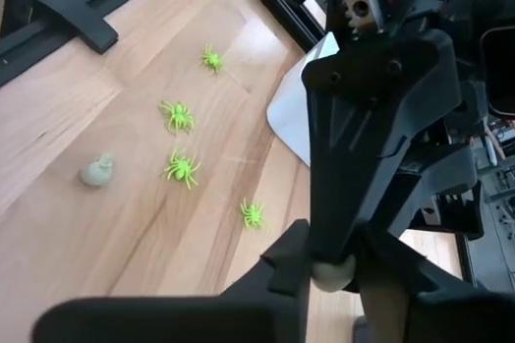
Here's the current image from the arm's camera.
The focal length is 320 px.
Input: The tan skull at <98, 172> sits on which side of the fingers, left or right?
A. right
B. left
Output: B
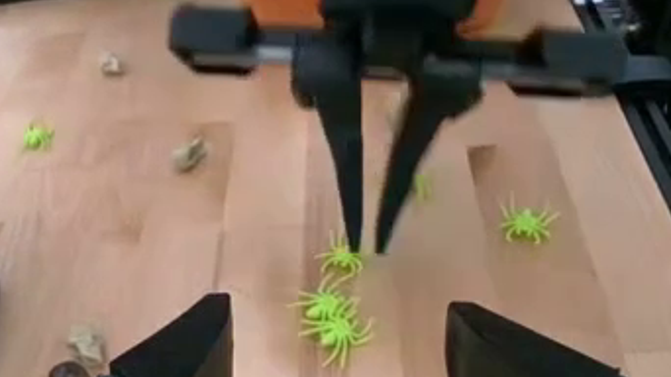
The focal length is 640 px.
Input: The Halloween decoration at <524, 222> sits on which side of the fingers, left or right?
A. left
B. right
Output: B
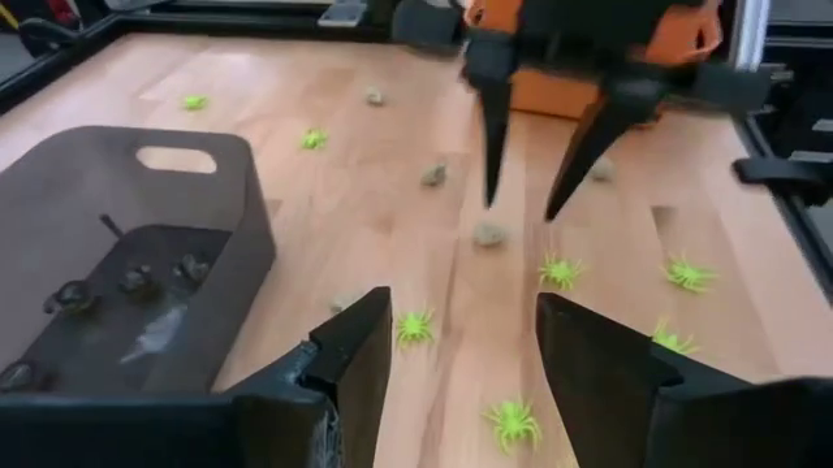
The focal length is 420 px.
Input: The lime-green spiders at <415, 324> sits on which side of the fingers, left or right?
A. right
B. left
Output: B
